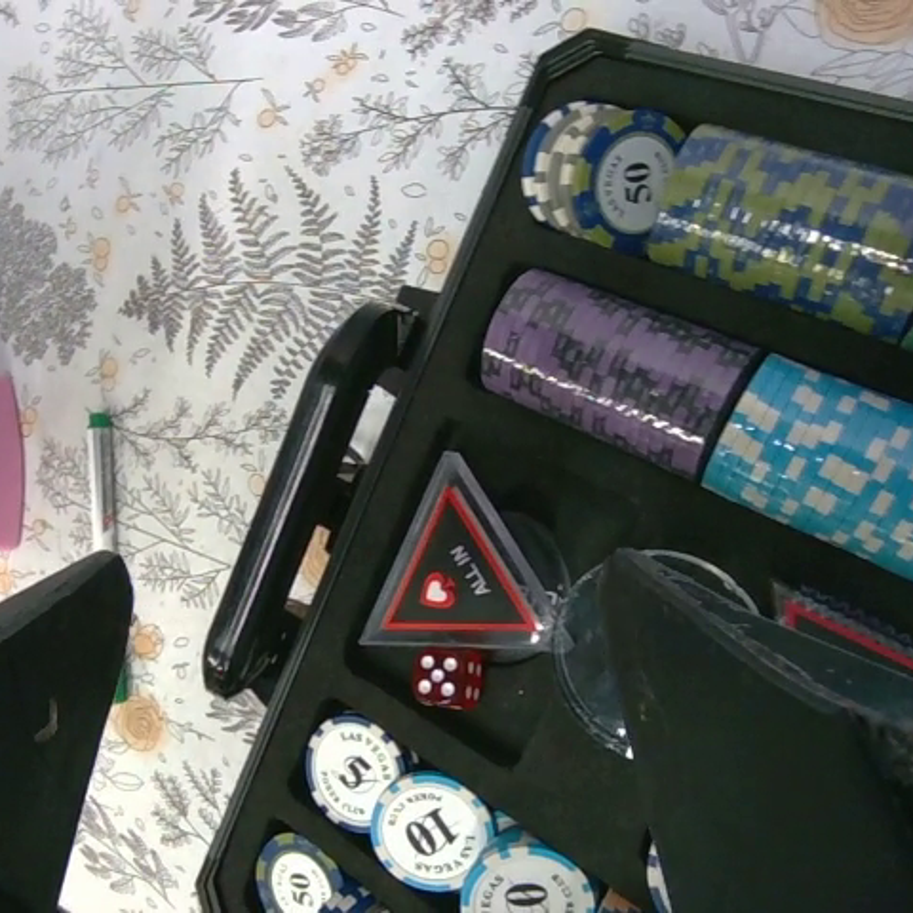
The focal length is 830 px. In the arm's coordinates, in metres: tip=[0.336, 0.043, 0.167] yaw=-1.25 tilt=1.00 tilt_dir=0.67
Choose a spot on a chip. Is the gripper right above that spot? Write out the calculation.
Chip: pixel (434, 818)
Going straight down, the gripper lands at: (553, 535)
Gap right in the image ≈ -0.036 m
Gap up in the image ≈ -0.089 m
Image right, in the arm's axes = (cos(yaw), sin(yaw)) = (cos(-1.25), sin(-1.25)) = (0.315, -0.949)
Image up, in the arm's axes = (-sin(yaw), cos(yaw)) = (0.949, 0.315)
Move = gap right × image right + gap up × image up = -0.036 × (0.315, -0.949) + (-0.089) × (0.949, 0.315) = (-0.096, 0.006) m
Target = tip + move = (0.336, 0.043) + (-0.096, 0.006) = (0.240, 0.049) m
Distance to move = √((-0.096)² + 0.006²) = 0.096 m
Lined up (within 0.02 m)? 0.096 ≥ 0.02, so no
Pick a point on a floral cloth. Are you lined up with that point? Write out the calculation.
Floral cloth: pixel (88, 194)
Going straight down, the gripper lands at: (553, 535)
Gap right in the image ≈ -0.243 m
Gap up in the image ≈ 0.166 m
Image right, in the arm's axes = (cos(yaw), sin(yaw)) = (cos(-1.25), sin(-1.25)) = (0.315, -0.949)
Image up, in the arm's axes = (-sin(yaw), cos(yaw)) = (0.949, 0.315)
Move = gap right × image right + gap up × image up = -0.243 × (0.315, -0.949) + 0.166 × (0.949, 0.315) = (0.081, 0.283) m
Target = tip + move = (0.336, 0.043) + (0.081, 0.283) = (0.417, 0.326) m
Distance to move = √(0.081² + 0.283²) = 0.294 m
Lined up (within 0.02 m)? 0.294 ≥ 0.02, so no
